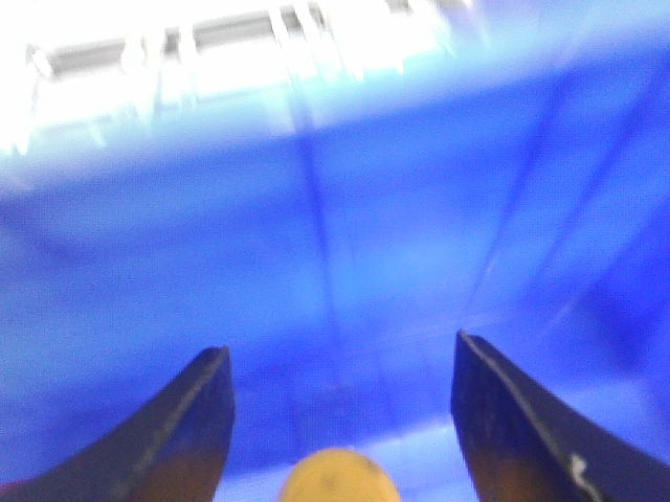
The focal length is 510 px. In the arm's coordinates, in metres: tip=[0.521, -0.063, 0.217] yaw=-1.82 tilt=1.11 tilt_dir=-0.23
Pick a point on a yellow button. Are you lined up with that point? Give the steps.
Yellow button: at (336, 475)
Where the gripper would land, going straight down: (359, 491)
Error right in the picture ≈ -0.008 m
Error up in the picture ≈ 0.005 m
Picture right, in the arm's axes = (cos(yaw), sin(yaw)) = (cos(-1.82), sin(-1.82)) = (-0.247, -0.969)
Picture up, in the arm's axes = (-sin(yaw), cos(yaw)) = (0.969, -0.247)
Move = error right * picture right + error up * picture up = -0.008 * (-0.247, -0.969) + 0.005 * (0.969, -0.247) = (0.007, 0.007) m
Goal = tip + move = (0.521, -0.063) + (0.007, 0.007) = (0.528, -0.056) m
Length of the move = sqrt(0.007^2 + 0.007^2) = 0.010 m
Lined up (within 0.02 m)? 0.010 < 0.02, so yes
